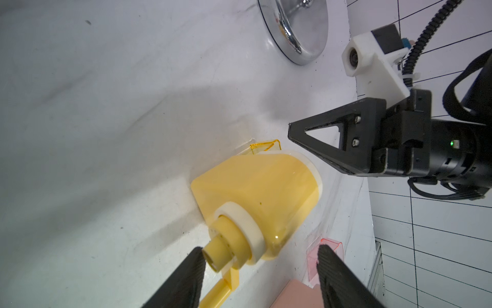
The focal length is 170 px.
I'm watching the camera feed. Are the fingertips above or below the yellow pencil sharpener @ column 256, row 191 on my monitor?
below

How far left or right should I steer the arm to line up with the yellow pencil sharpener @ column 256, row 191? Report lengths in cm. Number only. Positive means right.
0.3

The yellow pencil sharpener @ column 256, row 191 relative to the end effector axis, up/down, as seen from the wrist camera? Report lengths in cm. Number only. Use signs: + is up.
2.7

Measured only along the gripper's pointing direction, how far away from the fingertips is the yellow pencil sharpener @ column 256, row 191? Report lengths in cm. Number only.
1.4

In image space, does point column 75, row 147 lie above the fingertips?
yes

